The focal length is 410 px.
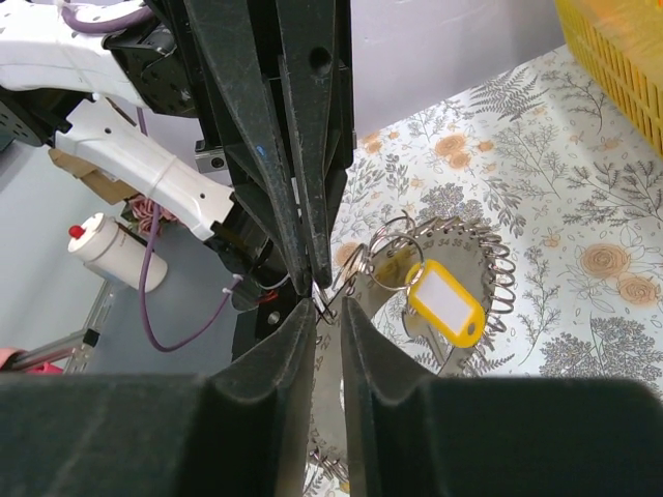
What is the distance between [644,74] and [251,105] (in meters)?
0.377

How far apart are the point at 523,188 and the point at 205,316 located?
1.656ft

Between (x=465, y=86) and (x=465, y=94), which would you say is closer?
(x=465, y=94)

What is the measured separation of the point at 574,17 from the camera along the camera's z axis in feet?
1.571

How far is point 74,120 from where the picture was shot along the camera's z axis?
0.412 metres

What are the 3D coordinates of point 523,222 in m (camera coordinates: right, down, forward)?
(0.216, -0.035, 0.455)

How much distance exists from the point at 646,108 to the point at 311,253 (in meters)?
0.407

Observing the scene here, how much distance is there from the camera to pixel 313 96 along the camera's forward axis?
144 millimetres

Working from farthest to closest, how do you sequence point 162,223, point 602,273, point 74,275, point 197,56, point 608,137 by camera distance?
point 74,275 > point 162,223 > point 608,137 > point 602,273 > point 197,56

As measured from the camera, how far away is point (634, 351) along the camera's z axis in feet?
1.083

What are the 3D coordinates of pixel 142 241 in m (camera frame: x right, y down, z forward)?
(-0.376, -0.022, 0.805)

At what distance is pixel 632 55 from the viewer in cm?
35.8

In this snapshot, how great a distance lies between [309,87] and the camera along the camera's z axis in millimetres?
144

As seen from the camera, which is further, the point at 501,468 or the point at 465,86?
the point at 465,86

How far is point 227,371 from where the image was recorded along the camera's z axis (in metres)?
0.081

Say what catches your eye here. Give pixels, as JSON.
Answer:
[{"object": "yellow tag", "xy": [445, 302]}]

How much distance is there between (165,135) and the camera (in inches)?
31.28

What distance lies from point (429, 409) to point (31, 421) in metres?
0.032
